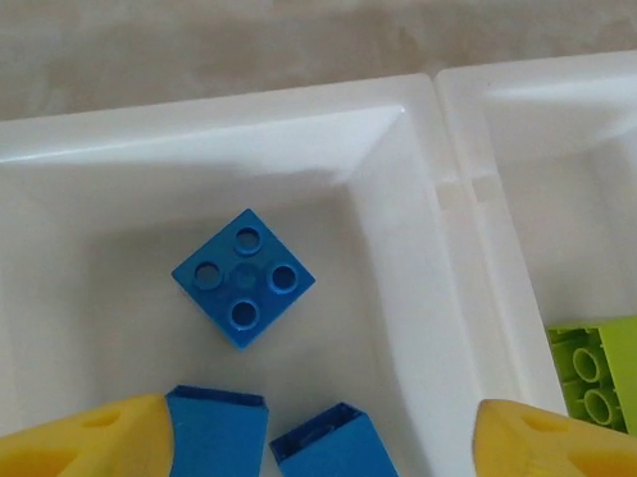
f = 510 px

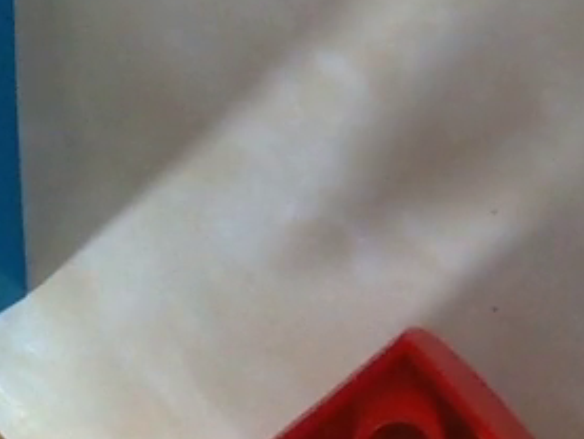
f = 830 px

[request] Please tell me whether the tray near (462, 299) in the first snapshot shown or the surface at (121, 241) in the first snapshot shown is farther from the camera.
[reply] surface at (121, 241) in the first snapshot shown
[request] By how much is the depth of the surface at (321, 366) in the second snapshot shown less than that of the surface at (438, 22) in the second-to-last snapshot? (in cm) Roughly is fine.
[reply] 13
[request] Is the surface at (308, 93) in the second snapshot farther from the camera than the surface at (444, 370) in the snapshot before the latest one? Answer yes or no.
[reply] No
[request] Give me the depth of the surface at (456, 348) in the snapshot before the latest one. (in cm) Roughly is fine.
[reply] 13
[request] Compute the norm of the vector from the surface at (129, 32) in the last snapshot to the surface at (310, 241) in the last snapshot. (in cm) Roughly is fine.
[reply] 3
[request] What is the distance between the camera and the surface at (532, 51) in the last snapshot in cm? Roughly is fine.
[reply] 10
